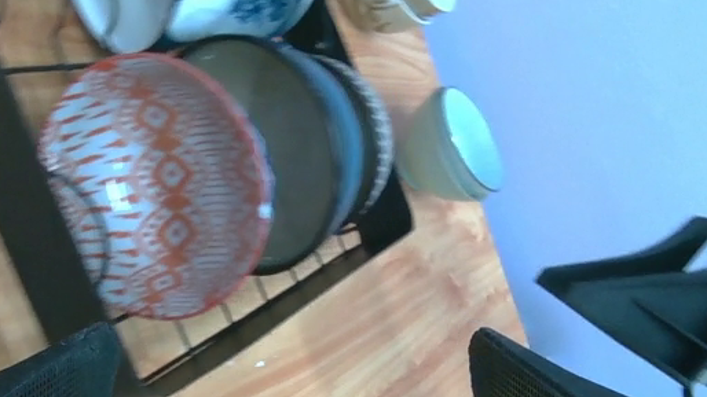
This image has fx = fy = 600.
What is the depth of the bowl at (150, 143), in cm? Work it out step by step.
Actual size ≈ 11.5 cm
Edge pixels: (111, 58), (216, 304)
Size in pixels = sqrt((216 - 111)^2 + (304 - 58)^2) = 267 px
Depth = focal length * actual size / size in pixels = 600 * 11.5 / 267 = 25.8 cm
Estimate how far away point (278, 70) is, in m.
0.275
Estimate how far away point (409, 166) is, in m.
0.590
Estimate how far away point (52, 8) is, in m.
0.332
